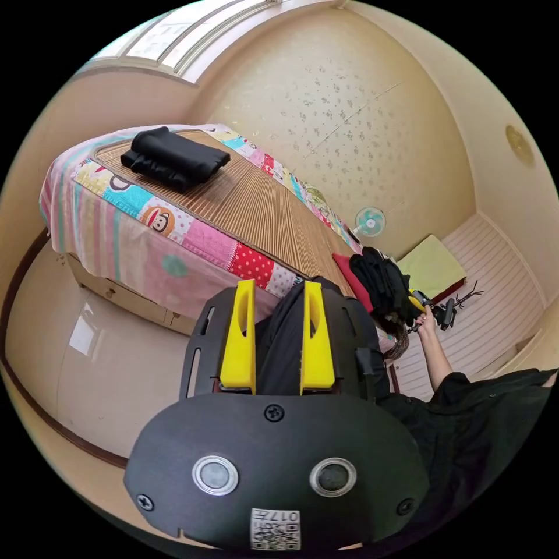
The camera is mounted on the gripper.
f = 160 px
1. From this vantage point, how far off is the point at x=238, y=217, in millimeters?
~514 millimeters
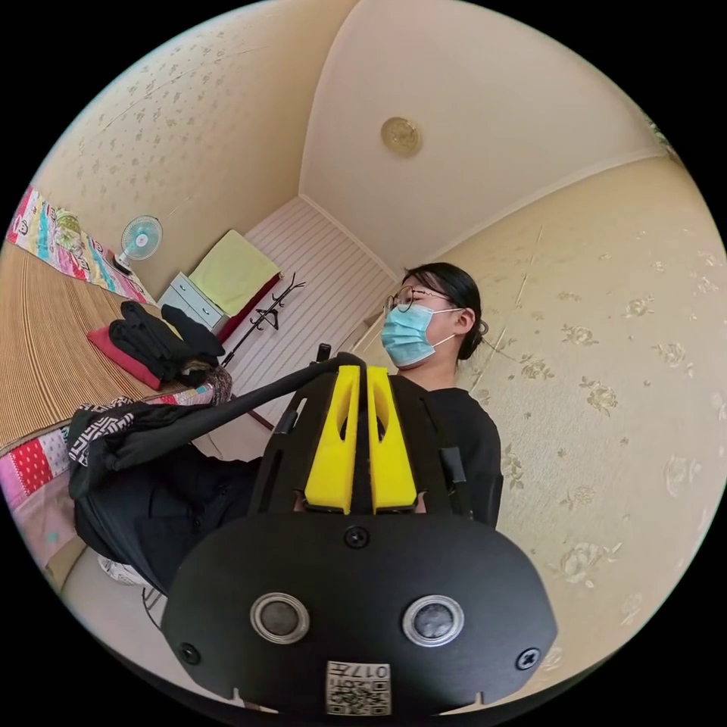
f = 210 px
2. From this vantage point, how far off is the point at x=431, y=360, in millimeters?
~458 millimeters
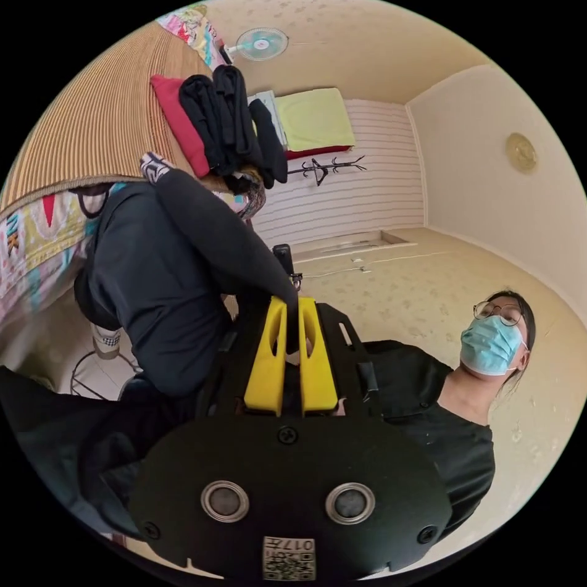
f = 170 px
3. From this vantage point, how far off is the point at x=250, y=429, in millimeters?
~46 millimeters
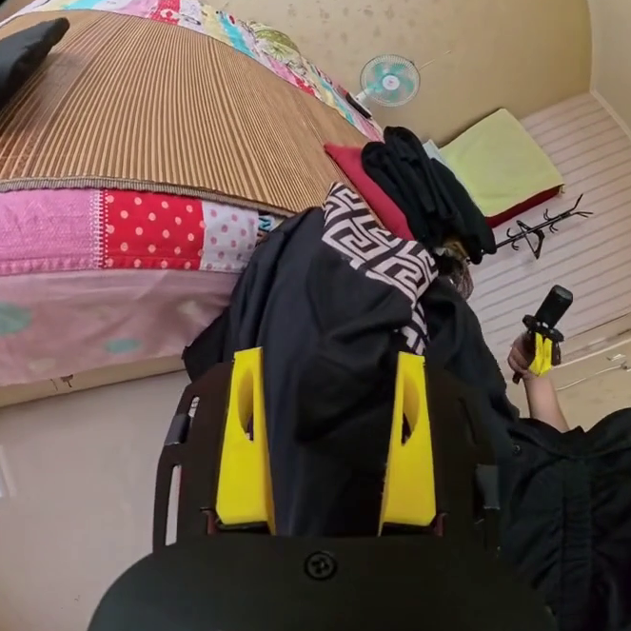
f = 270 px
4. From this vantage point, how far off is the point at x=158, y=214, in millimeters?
~284 millimeters
